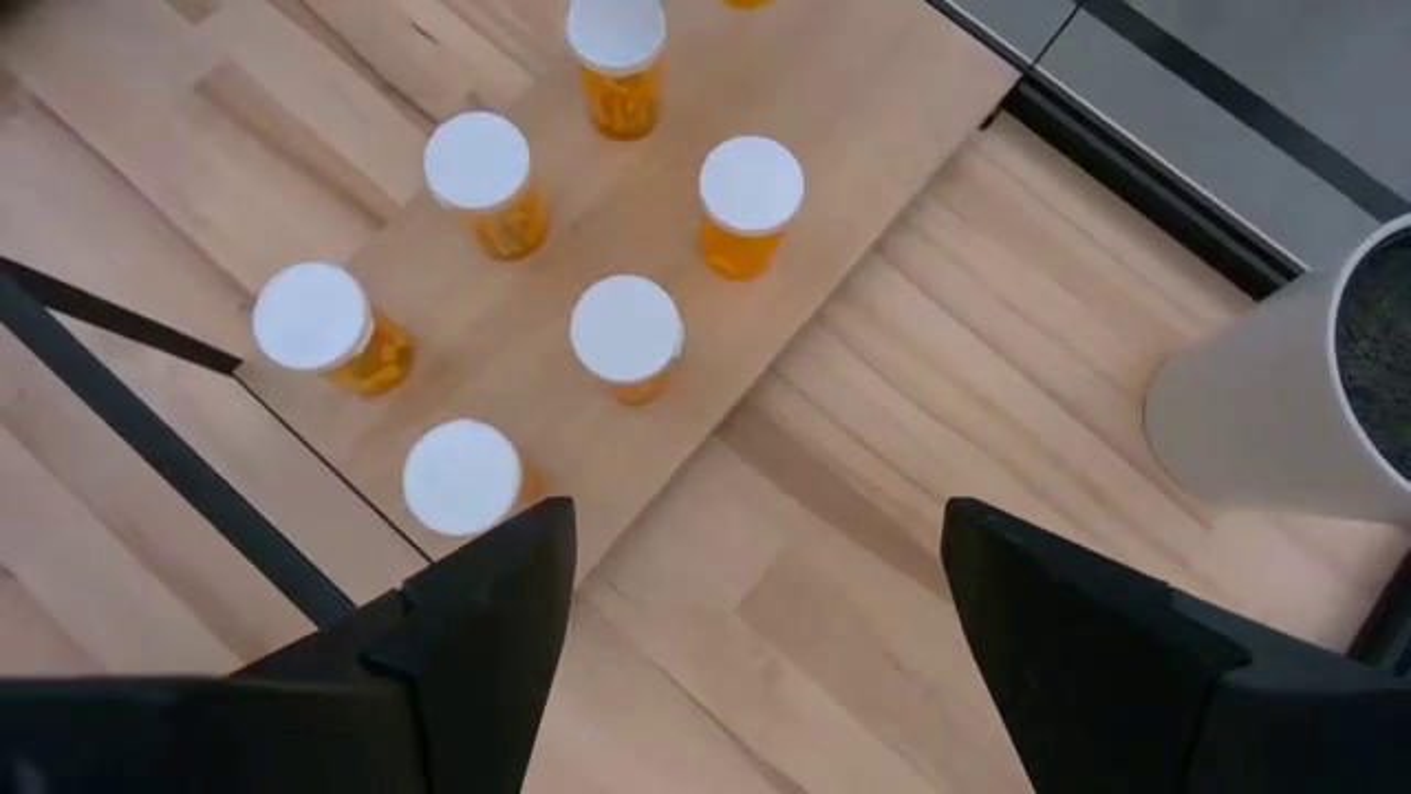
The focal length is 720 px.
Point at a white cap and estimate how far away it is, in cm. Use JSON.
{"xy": [752, 173], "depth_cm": 31.2}
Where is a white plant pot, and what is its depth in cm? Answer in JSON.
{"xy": [1262, 444], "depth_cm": 32.1}
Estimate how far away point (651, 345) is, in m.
0.294
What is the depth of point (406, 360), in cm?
35.2
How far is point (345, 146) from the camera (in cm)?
42.7
